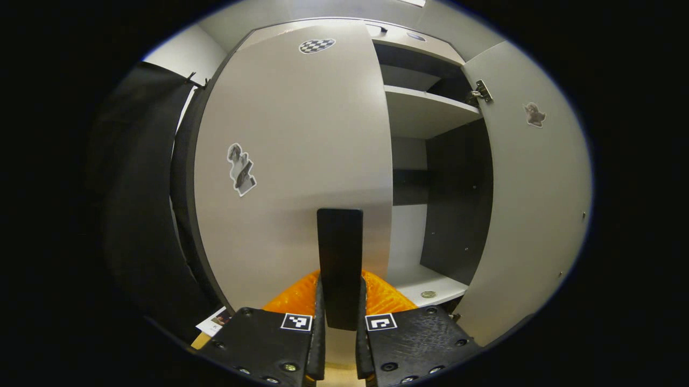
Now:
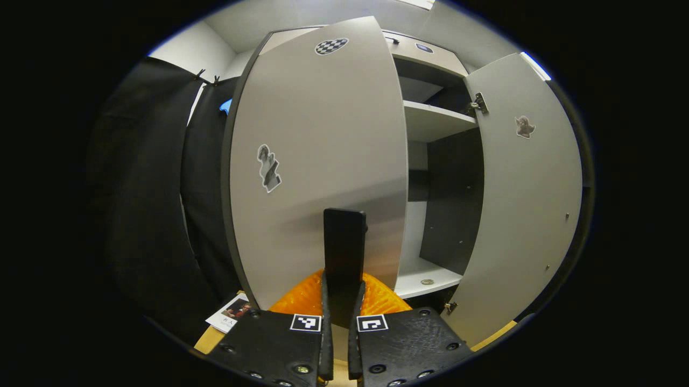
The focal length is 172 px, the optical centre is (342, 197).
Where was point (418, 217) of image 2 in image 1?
[416, 222]
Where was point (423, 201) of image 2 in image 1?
[422, 204]
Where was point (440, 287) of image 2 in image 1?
[443, 300]
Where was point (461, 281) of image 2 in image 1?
[466, 291]
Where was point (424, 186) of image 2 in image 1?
[423, 187]
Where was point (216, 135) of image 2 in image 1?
hidden
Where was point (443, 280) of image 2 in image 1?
[446, 291]
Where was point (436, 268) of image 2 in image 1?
[439, 277]
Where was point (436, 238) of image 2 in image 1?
[438, 244]
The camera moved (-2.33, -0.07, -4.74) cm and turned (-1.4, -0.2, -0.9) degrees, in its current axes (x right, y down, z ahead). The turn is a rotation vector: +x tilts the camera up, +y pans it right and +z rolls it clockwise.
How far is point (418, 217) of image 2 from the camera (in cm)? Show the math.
In image 1: (416, 222)
Lens distortion: small
With the camera's turn undone = (416, 222) rotated by (1.4, 0.2, 0.9) degrees = (416, 219)
Disparity in x = 416 - 418 = -2 px, too small to triangulate
Estimated depth ≈ 52.0 cm
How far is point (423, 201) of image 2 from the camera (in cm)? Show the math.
In image 1: (422, 204)
Lens distortion: small
With the camera's turn undone = (422, 204) rotated by (1.4, 0.2, 0.9) degrees = (423, 201)
Disparity in x = 423 - 423 = 0 px, too small to triangulate
Estimated depth ≈ 51.6 cm
